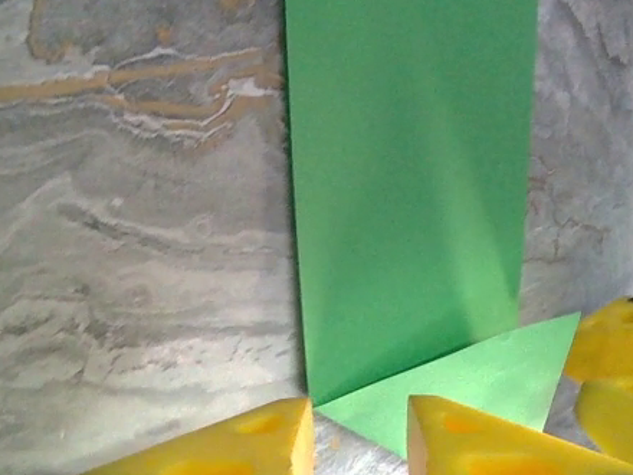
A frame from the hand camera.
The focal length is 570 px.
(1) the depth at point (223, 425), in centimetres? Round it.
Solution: Around 8 cm.
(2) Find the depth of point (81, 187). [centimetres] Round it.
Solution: I'd estimate 9 cm.
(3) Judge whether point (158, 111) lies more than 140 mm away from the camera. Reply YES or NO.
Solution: NO
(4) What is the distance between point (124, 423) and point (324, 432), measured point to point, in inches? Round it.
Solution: My estimate is 2 in.
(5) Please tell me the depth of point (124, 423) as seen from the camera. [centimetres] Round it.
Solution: Maybe 10 cm.
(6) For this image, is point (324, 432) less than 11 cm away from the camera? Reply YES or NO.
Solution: NO
